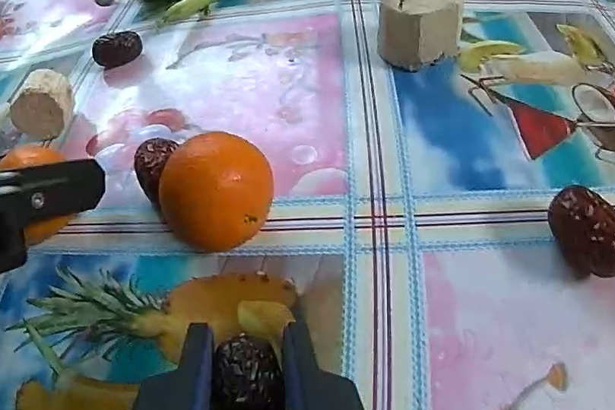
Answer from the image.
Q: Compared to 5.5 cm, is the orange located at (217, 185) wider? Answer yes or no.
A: no
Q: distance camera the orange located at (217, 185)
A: I'd estimate 12.5 cm.
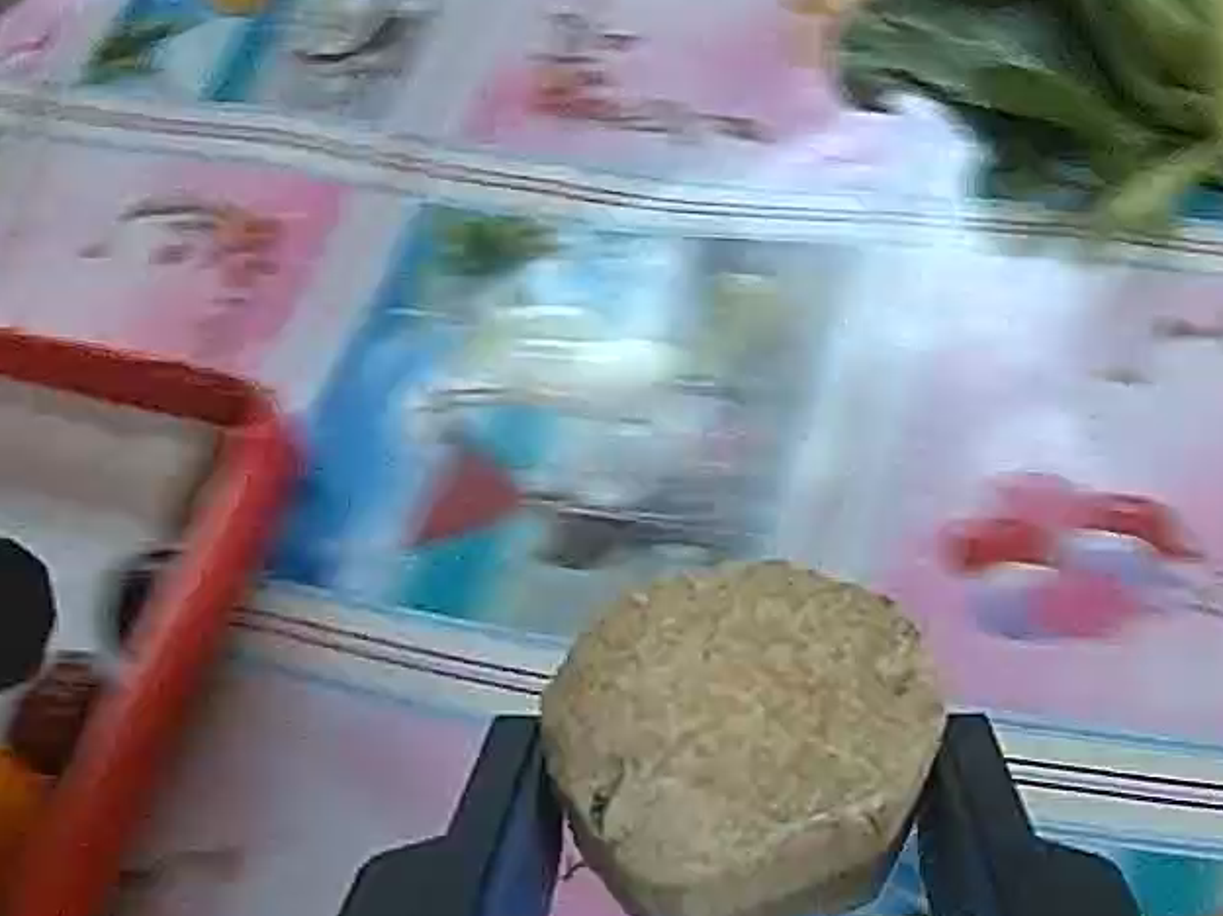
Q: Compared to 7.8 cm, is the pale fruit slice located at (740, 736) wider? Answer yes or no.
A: no
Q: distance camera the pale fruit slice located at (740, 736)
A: I'd estimate 10.4 cm.
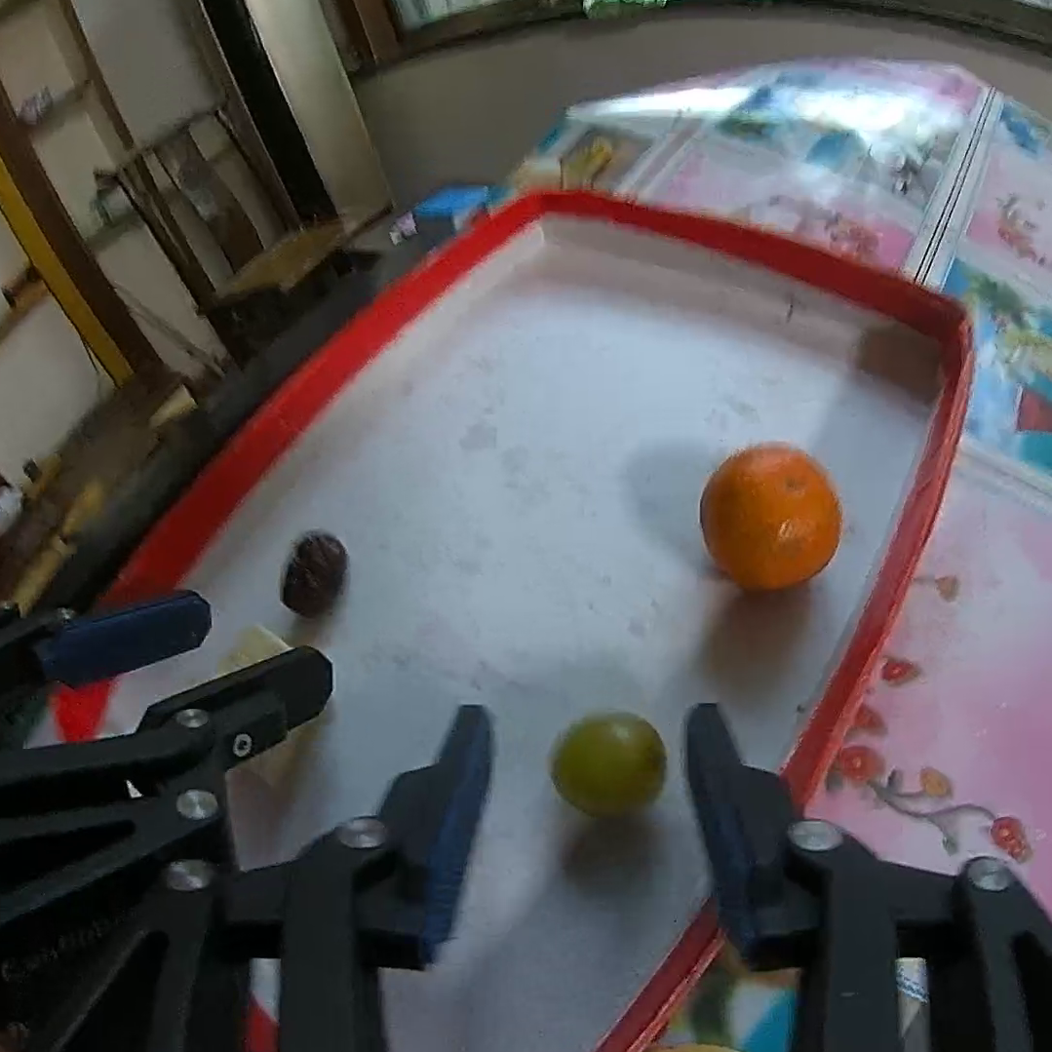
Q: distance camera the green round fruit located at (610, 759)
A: I'd estimate 10.8 cm.
